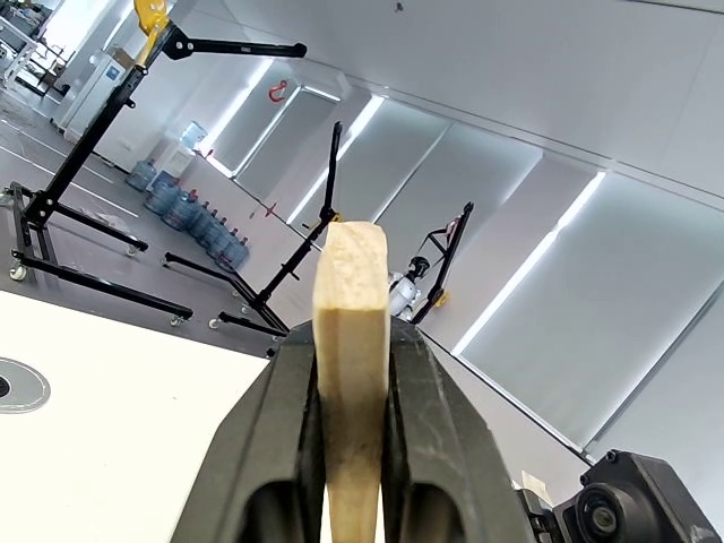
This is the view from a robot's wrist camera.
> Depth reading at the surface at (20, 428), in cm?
23.1 cm
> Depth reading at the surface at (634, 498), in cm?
16.9 cm
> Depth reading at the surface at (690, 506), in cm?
16.6 cm
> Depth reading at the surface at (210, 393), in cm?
41.9 cm
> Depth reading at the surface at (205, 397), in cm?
40.2 cm
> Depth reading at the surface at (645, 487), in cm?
16.9 cm
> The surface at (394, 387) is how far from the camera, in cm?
6.5 cm
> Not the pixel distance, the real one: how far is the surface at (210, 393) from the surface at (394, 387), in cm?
41.3 cm
